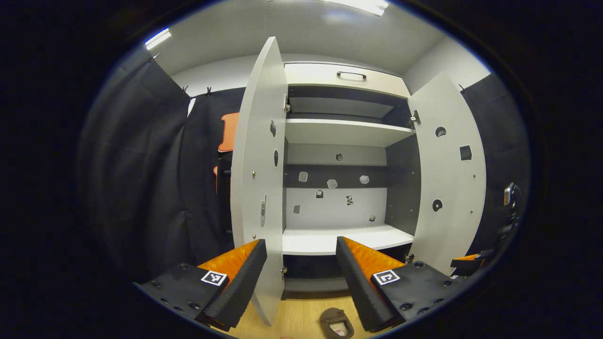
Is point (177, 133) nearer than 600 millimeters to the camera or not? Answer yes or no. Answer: no
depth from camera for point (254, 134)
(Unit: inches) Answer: 7.6 inches
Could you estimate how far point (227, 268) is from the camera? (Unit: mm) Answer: 81 millimeters
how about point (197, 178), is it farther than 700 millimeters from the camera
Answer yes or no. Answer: yes
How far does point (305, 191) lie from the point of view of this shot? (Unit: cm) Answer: 66.9 centimeters
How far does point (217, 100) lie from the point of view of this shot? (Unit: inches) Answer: 36.4 inches
